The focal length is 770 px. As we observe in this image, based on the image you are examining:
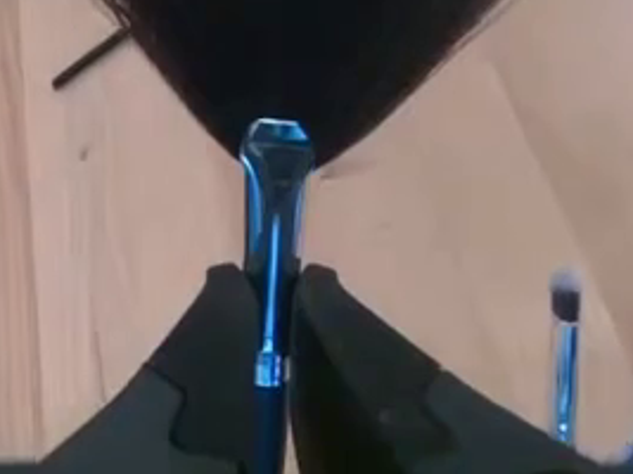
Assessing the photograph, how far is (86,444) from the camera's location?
0.060 m

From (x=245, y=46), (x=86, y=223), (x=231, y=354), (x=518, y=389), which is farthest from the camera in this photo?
(x=86, y=223)

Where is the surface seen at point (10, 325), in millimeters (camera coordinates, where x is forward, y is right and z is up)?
(336, -139, -41)

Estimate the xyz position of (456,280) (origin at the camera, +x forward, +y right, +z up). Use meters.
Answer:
(0.336, 0.056, -0.018)

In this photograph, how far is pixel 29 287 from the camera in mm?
344

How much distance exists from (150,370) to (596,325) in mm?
281

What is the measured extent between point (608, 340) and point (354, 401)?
0.889 feet

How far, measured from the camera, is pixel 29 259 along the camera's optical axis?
350 mm

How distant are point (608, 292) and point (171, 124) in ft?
0.683

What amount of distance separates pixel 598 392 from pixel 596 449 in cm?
2.1

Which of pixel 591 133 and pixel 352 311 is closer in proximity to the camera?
pixel 352 311

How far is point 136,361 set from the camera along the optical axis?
326 mm

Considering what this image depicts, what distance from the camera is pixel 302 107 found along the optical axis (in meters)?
0.114

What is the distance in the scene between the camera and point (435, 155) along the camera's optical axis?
362 mm

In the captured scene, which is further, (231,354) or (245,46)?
(245,46)

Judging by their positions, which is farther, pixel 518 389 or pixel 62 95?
pixel 62 95

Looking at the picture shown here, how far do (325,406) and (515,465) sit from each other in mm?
27

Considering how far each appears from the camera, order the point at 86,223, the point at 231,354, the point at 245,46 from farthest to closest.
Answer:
the point at 86,223 → the point at 245,46 → the point at 231,354

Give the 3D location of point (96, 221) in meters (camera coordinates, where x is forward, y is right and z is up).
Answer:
(0.356, -0.105, 0.007)

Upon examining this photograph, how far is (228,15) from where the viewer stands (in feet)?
0.369

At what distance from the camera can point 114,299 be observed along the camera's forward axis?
0.339 meters

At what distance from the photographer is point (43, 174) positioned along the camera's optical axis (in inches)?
14.54

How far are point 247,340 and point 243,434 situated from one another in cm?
1.9
